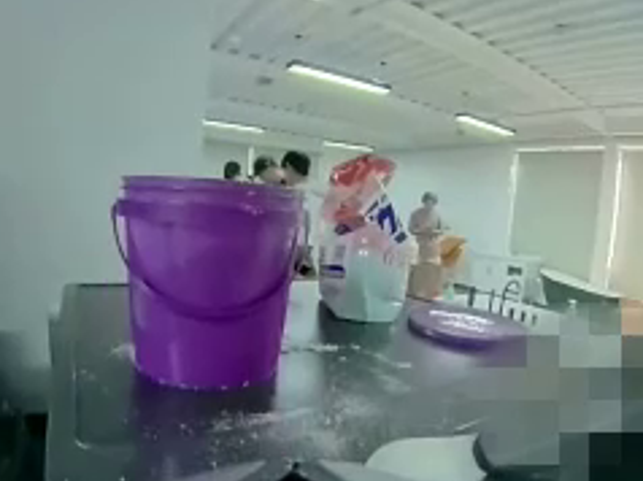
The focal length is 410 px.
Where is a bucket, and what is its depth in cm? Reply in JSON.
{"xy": [209, 282], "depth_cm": 29.6}
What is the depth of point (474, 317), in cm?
56.3
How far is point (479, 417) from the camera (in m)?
0.290
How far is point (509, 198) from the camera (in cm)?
484.7
